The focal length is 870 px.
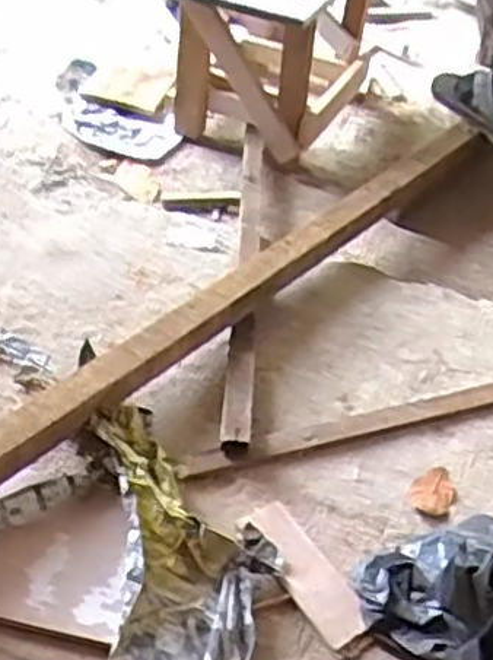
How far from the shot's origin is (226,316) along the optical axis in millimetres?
1046

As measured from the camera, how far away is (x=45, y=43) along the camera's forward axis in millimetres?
1730

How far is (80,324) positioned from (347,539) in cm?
44.9

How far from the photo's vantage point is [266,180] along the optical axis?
1.426 m

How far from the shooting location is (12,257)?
1.219 m

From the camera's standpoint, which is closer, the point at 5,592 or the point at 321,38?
the point at 5,592

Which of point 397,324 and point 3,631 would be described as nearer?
point 3,631

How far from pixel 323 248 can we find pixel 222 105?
1.279 feet

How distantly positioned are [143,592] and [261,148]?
84.4 cm

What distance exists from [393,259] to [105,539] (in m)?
0.662

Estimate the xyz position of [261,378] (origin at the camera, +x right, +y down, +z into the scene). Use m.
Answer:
(0.019, 0.061, 1.071)

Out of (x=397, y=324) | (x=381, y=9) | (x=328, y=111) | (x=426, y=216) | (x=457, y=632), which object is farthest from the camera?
(x=381, y=9)

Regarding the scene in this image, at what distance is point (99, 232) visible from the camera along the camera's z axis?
1.272m

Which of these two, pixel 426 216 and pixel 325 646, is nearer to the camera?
pixel 325 646

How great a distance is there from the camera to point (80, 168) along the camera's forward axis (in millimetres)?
1448

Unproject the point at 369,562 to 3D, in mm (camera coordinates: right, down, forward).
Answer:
(125, 236, 867)

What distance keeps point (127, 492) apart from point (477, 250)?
0.787m

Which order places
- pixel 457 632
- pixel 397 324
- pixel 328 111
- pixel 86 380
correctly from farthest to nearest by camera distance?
pixel 328 111
pixel 397 324
pixel 86 380
pixel 457 632

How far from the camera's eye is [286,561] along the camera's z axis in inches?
34.37

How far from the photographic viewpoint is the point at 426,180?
1.385m

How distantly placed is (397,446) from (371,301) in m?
0.267

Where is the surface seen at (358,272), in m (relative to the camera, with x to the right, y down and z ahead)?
(0.161, -0.082, 1.267)

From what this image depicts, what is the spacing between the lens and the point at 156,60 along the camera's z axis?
1649 mm
